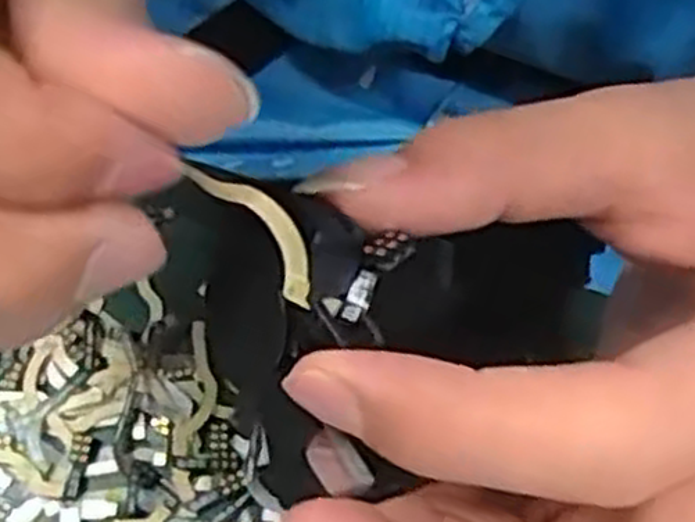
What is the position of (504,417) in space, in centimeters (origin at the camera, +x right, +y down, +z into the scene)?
(2.0, 2.0, 12.6)

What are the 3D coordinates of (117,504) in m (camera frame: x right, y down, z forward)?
(-0.061, 0.065, 0.265)

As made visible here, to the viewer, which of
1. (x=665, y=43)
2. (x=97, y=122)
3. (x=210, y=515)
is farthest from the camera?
(x=665, y=43)

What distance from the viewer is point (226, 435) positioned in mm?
272

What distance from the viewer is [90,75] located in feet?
0.414

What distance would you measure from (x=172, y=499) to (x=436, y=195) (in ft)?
0.487

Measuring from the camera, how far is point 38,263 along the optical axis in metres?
0.127

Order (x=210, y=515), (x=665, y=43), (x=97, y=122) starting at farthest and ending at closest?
1. (x=665, y=43)
2. (x=210, y=515)
3. (x=97, y=122)

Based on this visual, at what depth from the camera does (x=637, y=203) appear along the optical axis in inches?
6.57

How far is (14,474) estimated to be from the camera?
269 mm

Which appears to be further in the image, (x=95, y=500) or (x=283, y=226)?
(x=95, y=500)

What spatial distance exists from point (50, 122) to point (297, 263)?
41 mm

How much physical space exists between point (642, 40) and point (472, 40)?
59 mm

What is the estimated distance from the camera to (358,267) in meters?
0.146

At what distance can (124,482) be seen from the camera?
26.8cm

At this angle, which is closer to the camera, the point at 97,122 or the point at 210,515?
the point at 97,122

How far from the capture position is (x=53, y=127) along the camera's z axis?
0.403 ft

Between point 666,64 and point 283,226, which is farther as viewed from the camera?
point 666,64

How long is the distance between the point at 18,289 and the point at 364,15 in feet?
0.797

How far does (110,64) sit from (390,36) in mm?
227

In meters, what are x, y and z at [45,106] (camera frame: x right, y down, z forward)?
(-0.037, -0.019, 0.122)

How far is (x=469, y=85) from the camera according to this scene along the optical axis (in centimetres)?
41.9
